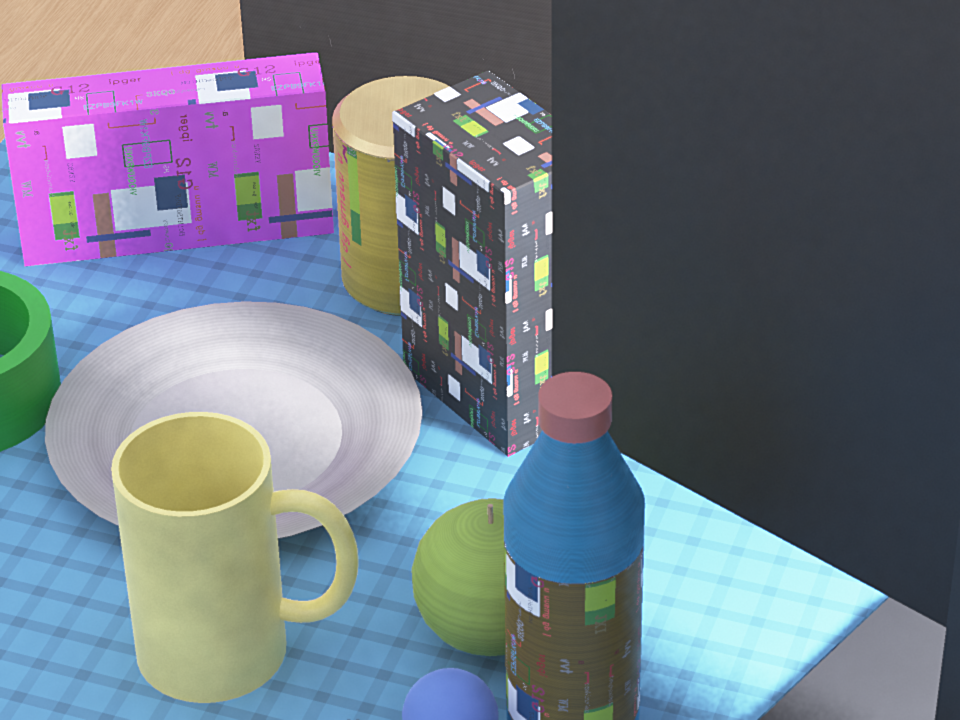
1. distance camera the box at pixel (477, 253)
Around 1.33 m
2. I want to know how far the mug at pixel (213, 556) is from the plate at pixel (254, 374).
Around 0.25 m
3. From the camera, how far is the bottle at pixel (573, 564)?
Around 1.14 m
